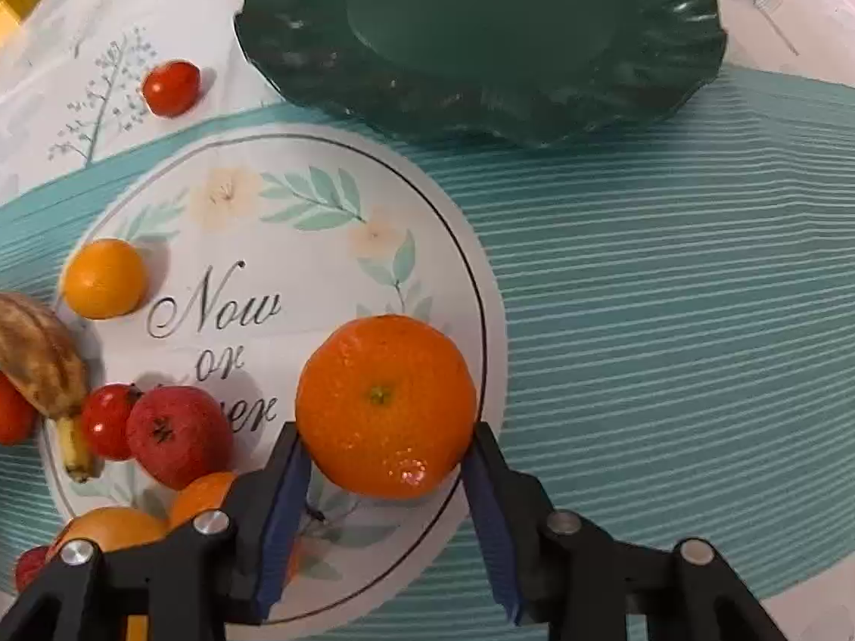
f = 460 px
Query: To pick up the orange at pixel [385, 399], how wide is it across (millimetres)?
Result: 44
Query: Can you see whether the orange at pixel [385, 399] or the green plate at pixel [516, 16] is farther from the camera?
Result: green plate
